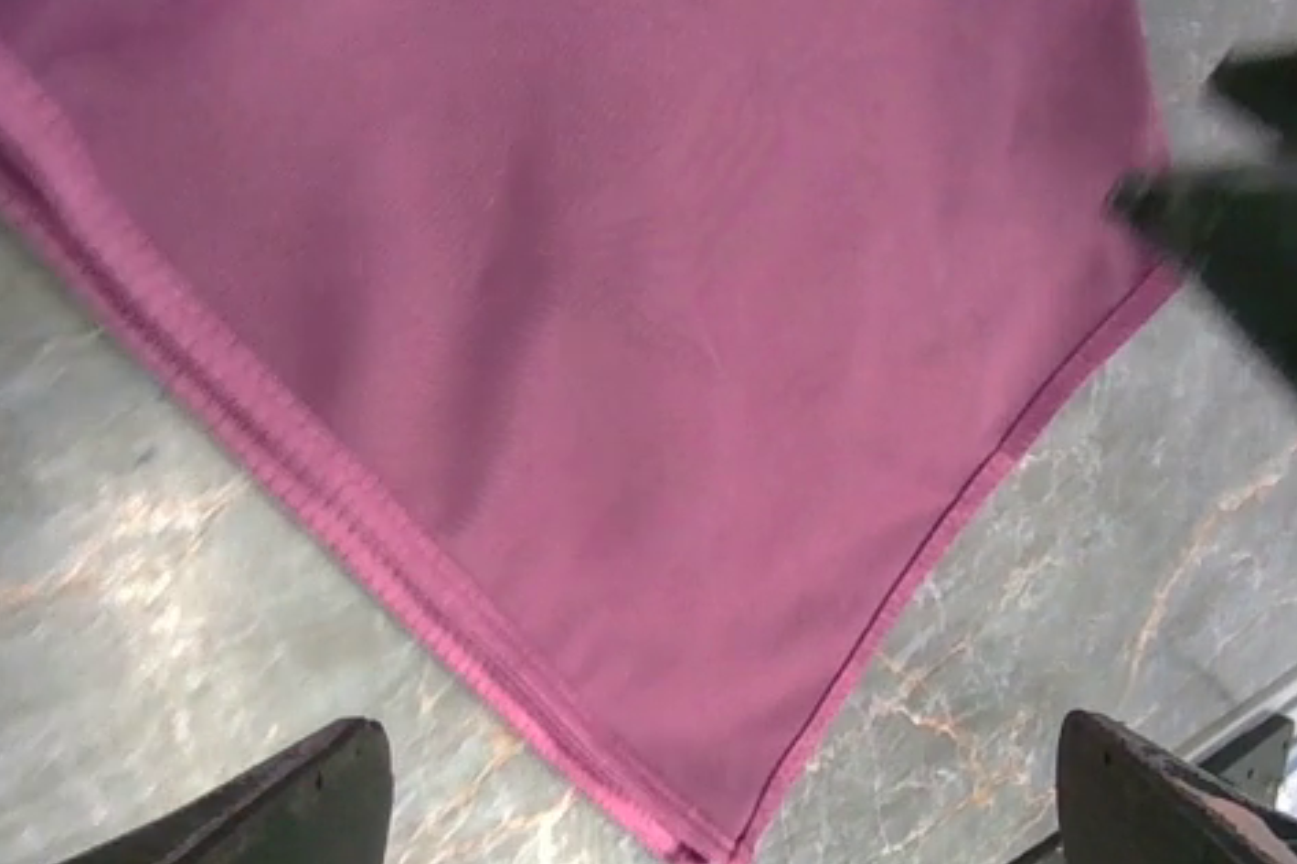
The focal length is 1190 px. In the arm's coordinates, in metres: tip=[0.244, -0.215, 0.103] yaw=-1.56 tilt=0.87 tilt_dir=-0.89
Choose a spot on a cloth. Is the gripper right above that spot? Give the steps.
Cloth: pixel (588, 229)
Spot straight below the gripper: (360, 547)
Error right in the image ≈ 0.054 m
Error up in the image ≈ 0.051 m
Image right, in the arm's axes = (cos(yaw), sin(yaw)) = (cos(-1.56), sin(-1.56)) = (0.011, -1.000)
Image up, in the arm's axes = (-sin(yaw), cos(yaw)) = (1.000, 0.011)
Move = error right · image right + error up · image up = 0.054 · (0.011, -1.000) + 0.051 · (1.000, 0.011) = (0.052, -0.053) m
Goal = tip + move = (0.244, -0.215) + (0.052, -0.053) = (0.296, -0.268) m
Length of the move = √(0.052² + (-0.053)²) = 0.074 m
Lined up (within 0.02 m)? 0.074 ≥ 0.02, so no
